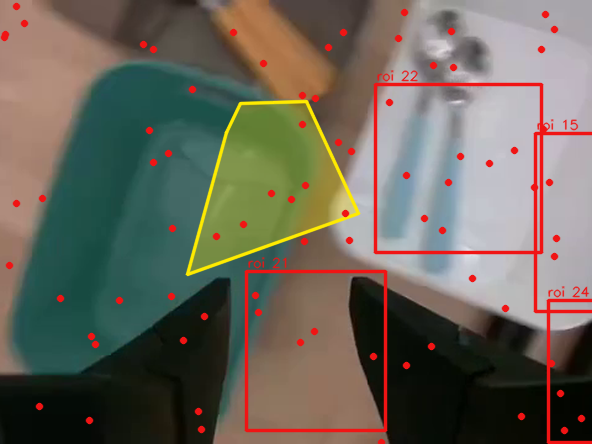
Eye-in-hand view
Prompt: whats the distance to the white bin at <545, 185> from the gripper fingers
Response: Roughly 24.8 centimetres.

